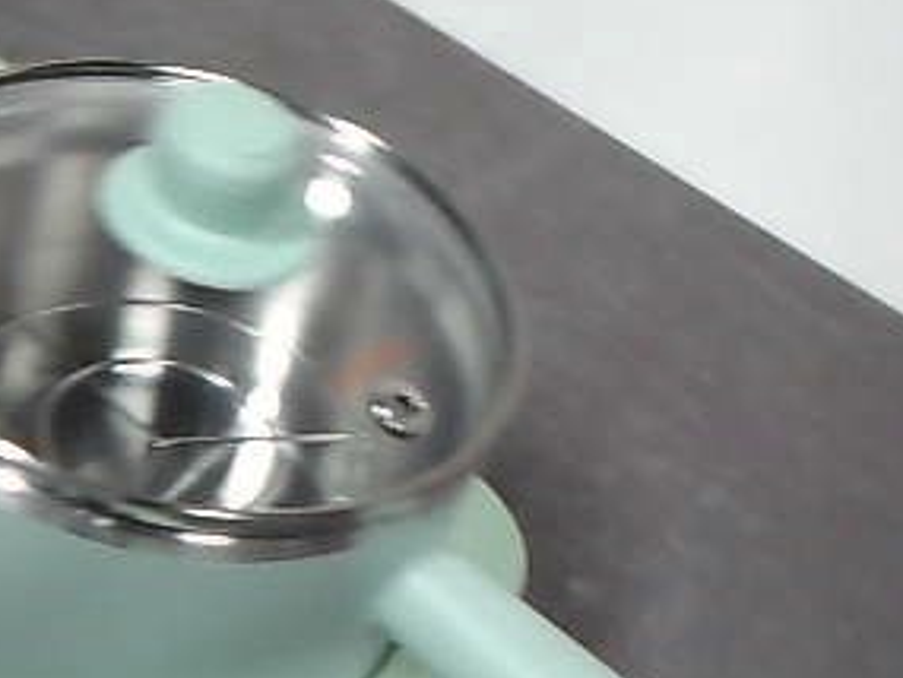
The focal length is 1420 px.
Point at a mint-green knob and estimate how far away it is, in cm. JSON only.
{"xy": [201, 201], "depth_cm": 30.4}
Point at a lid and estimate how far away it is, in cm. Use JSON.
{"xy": [74, 305], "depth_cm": 37.3}
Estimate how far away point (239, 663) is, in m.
0.32
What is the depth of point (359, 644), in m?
0.35
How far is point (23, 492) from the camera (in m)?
0.28
